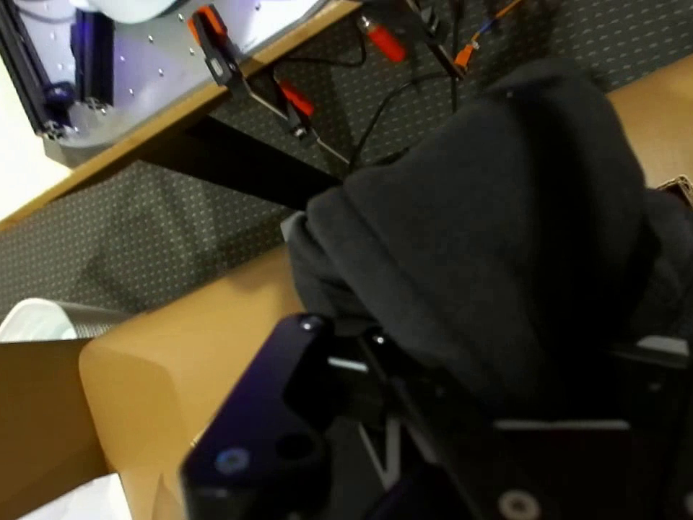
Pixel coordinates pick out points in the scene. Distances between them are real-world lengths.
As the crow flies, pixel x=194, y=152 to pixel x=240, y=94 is twenty-seven centimetres.
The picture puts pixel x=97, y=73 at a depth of fifty-six centimetres.
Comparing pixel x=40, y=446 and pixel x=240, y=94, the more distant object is pixel x=40, y=446.
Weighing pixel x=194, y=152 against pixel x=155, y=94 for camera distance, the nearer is pixel x=155, y=94.
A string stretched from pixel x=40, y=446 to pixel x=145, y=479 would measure seventeen centimetres.
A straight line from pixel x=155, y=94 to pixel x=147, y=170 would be one hundred eleven centimetres long.
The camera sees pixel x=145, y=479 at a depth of eighty-eight centimetres.
